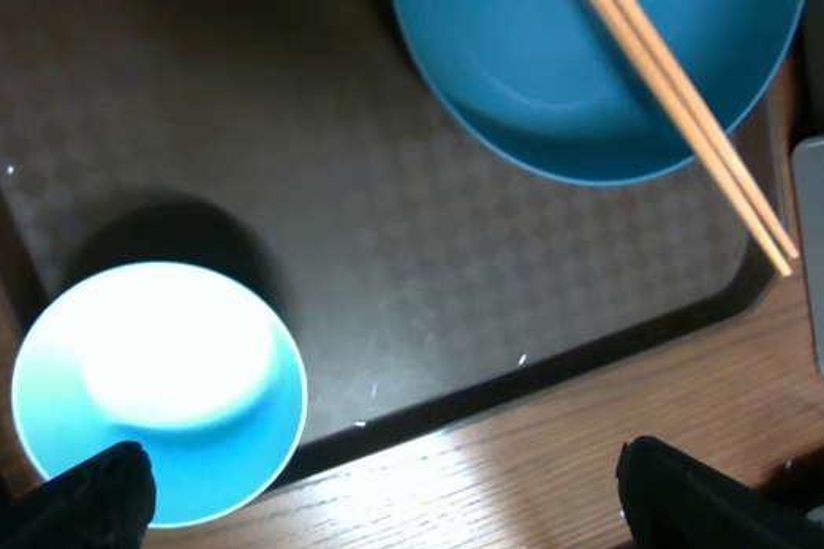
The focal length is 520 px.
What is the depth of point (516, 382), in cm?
29.6
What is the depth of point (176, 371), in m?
0.259
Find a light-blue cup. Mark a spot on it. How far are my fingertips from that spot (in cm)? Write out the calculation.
Where the fingertips would meet: pixel (376, 467), depth ≈ 9.5 cm
Light-blue cup: pixel (158, 361), depth ≈ 25.7 cm
Forward = object depth − fingertip depth = 25.7 − 9.5 = 16.2 cm
Right of the fingertips ≈ -11.1 cm
Down from the fingertips ≈ 0.4 cm
Total distance = √(forward² + right² + down²) = √(16.2² + (-11.1)² + 0.4²) = 19.6 cm
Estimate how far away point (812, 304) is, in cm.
32.8
